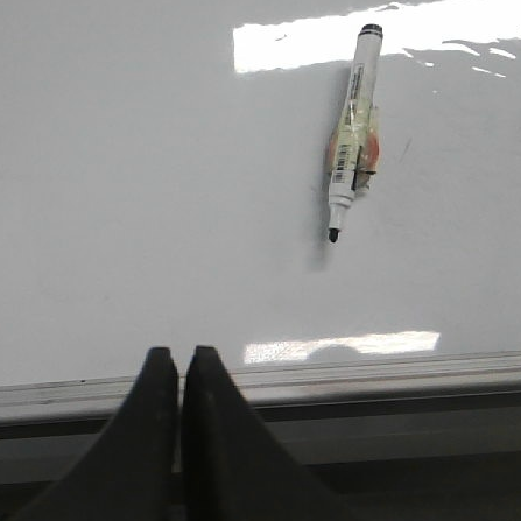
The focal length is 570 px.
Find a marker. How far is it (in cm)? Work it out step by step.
Position in the image: (352, 143)
Opposite edges: (335, 241), (380, 26)
Apparent size = sqrt((380 - 335)^2 + (241 - 26)^2) = 220 px
Real size: about 13.5 cm
Depth = focal length * real size / apparent size = 570 * 13.5 / 220 = 35.0 cm
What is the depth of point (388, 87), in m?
0.366
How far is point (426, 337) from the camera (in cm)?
32.3
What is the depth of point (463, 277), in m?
0.330
